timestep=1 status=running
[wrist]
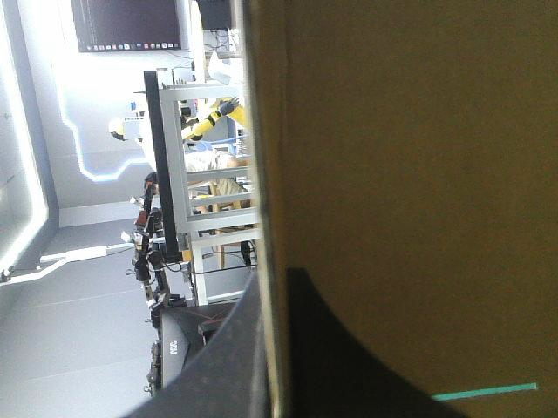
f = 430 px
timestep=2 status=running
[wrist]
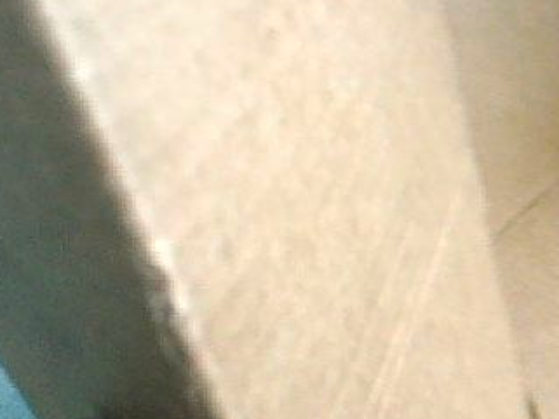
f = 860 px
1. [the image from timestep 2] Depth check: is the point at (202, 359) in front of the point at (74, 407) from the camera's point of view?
yep
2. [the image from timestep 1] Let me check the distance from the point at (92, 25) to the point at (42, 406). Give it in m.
3.86 m
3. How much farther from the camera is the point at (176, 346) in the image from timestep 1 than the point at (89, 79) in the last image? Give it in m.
1.75 m
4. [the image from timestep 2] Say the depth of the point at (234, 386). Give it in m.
0.09 m
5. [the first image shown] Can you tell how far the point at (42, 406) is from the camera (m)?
3.03 m
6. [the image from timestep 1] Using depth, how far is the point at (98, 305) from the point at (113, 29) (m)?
3.07 m
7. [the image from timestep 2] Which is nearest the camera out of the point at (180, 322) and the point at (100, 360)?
the point at (180, 322)
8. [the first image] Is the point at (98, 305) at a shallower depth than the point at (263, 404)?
nope
